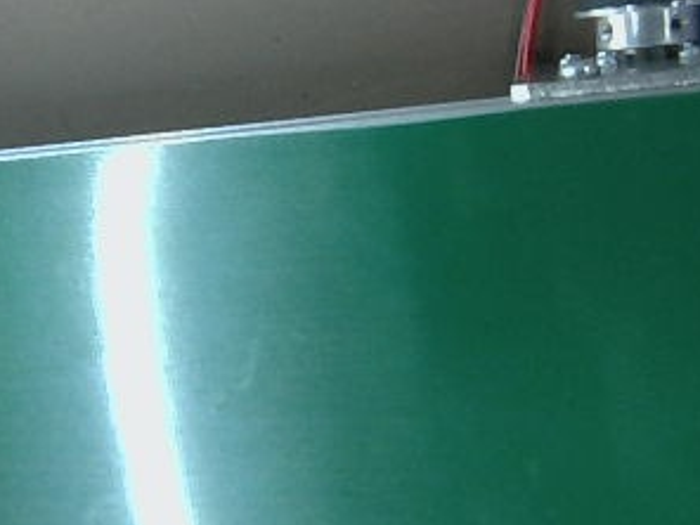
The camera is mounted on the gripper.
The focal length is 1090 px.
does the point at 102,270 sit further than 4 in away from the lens Yep.
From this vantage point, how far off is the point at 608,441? 206 mm.
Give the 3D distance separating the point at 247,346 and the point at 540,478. 61 mm.
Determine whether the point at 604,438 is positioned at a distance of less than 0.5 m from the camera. Yep.
